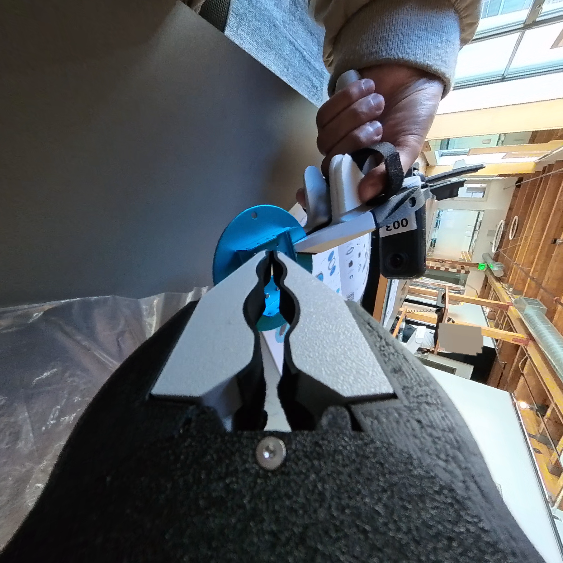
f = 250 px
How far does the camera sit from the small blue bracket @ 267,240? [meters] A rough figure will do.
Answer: 0.15 meters
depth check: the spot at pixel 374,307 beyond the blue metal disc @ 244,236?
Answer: Yes
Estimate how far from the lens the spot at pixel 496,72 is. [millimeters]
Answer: 3200 millimeters
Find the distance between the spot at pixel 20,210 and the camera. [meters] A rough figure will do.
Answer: 0.10 meters
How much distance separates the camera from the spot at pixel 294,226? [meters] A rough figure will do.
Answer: 0.17 meters
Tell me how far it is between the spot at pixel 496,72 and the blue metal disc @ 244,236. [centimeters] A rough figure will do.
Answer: 484 centimeters
